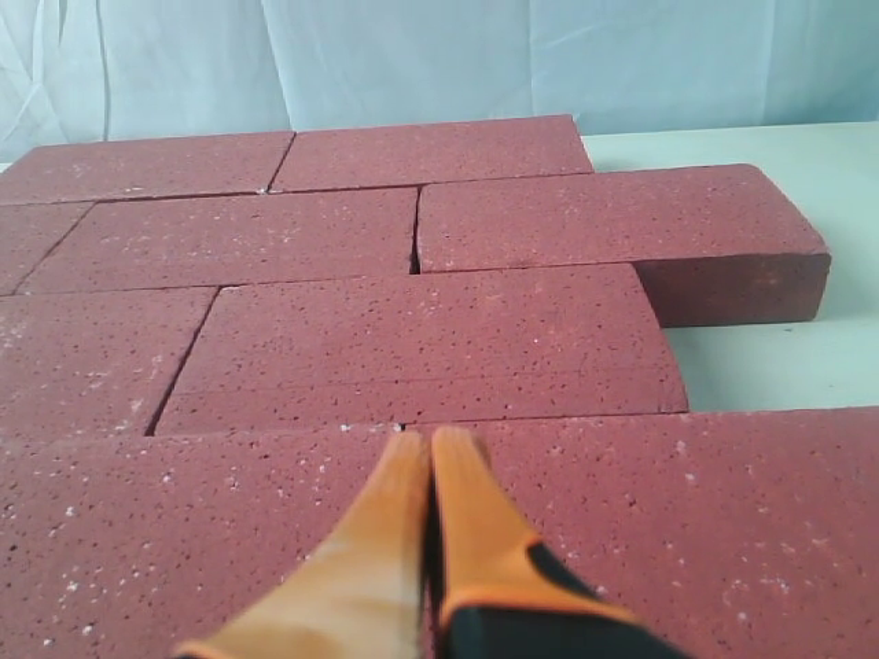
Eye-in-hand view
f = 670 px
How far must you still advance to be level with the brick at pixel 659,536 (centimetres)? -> 9.6 cm
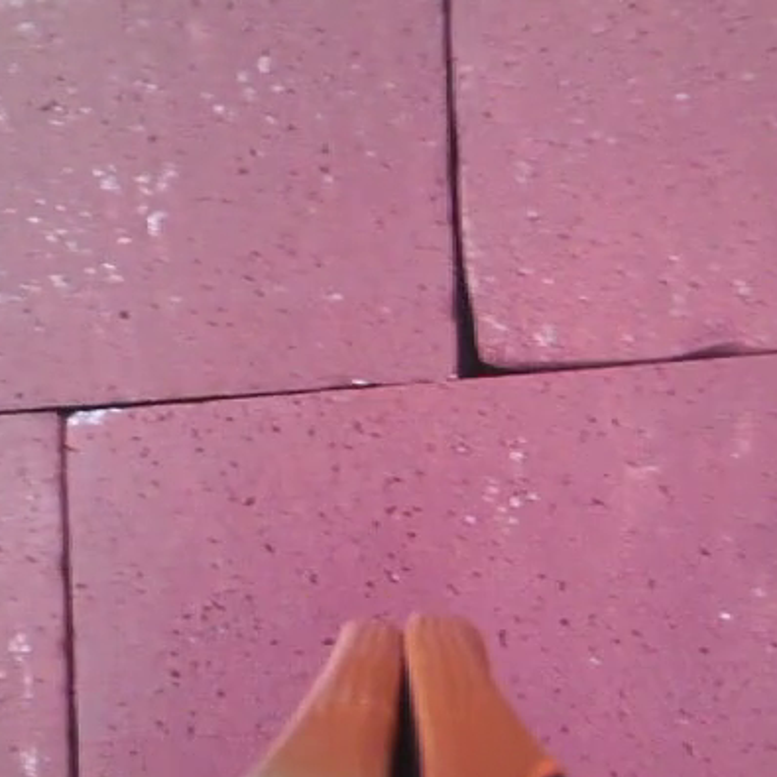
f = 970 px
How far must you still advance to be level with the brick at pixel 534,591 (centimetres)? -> 12.3 cm
